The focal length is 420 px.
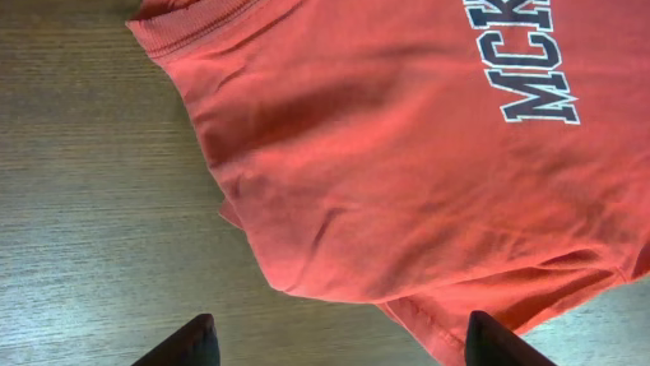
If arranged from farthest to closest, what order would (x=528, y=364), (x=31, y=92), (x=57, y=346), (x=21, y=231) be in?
(x=57, y=346), (x=21, y=231), (x=31, y=92), (x=528, y=364)

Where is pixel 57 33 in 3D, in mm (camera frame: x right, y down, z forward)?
(-122, -69, 196)

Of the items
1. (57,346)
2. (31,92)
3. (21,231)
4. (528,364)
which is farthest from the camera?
(57,346)

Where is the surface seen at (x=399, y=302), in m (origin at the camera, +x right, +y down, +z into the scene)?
(0.045, 0.072, 0.248)

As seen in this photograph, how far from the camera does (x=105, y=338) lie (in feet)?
0.807

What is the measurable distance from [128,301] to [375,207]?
15.1 cm

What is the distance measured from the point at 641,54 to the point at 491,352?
22.1 centimetres

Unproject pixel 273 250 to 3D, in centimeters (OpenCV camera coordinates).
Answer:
(-2.8, 3.7, 22.6)

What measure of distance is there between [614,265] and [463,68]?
159mm

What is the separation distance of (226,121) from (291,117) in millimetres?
32

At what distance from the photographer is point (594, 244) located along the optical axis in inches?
9.44

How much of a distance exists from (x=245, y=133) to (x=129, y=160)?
6.1 cm

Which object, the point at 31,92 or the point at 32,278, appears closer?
the point at 31,92

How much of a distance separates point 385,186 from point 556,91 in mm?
106

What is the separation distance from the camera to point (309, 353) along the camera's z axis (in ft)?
0.851

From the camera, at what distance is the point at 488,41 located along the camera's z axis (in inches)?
8.14

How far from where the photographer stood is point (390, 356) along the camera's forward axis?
0.264m

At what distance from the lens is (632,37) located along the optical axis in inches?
8.31

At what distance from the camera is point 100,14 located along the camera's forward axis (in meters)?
0.194

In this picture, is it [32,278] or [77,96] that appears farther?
[32,278]

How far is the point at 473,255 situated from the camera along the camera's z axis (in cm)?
23.6

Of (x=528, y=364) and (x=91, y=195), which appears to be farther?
(x=91, y=195)

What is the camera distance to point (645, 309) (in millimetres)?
268
